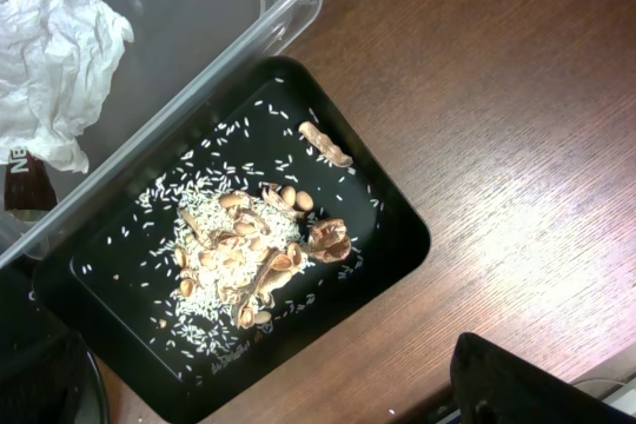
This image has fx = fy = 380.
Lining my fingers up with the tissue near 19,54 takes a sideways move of 6.2 inches to the left.
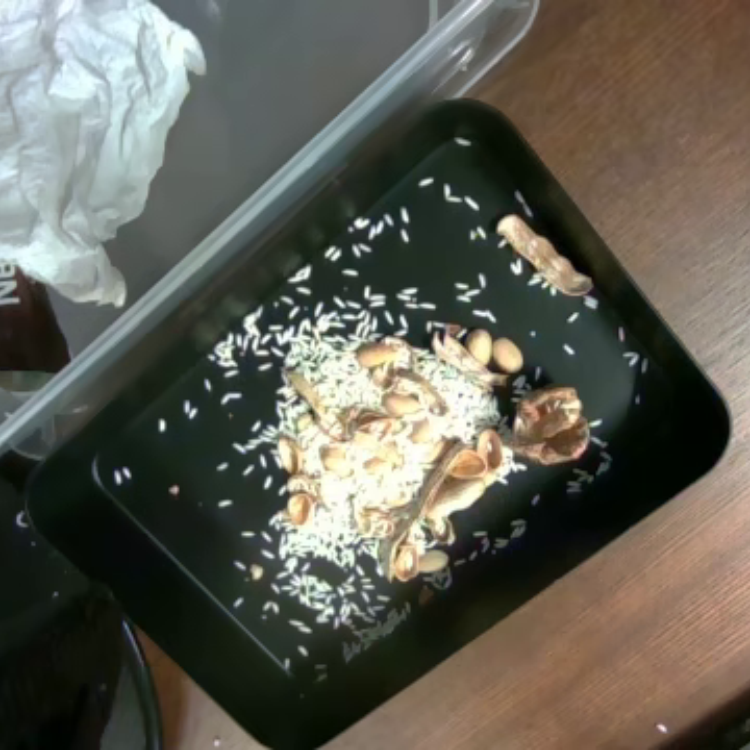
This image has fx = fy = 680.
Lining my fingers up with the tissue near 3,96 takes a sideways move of 6.2 inches to the left.
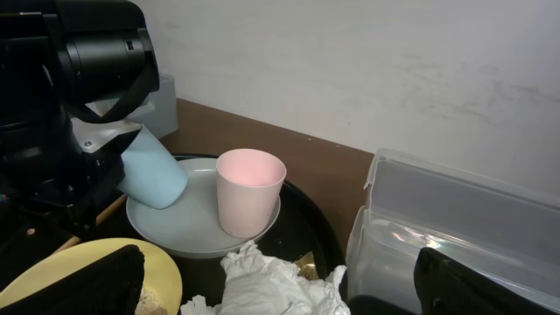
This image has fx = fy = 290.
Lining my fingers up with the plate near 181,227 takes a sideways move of 4.5 inches to the left.
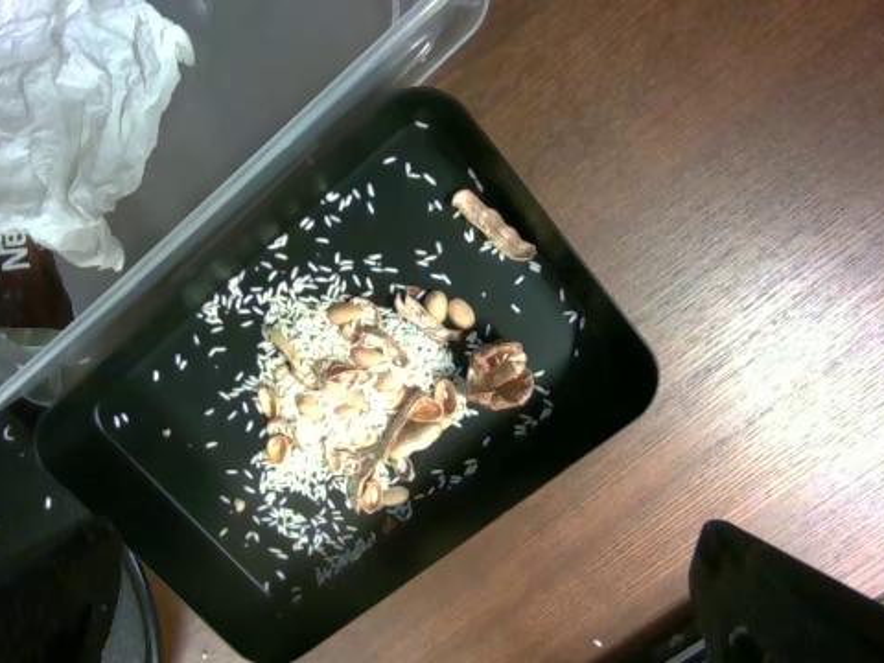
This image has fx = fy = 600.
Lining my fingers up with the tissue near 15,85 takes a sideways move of 6.2 inches to the left.
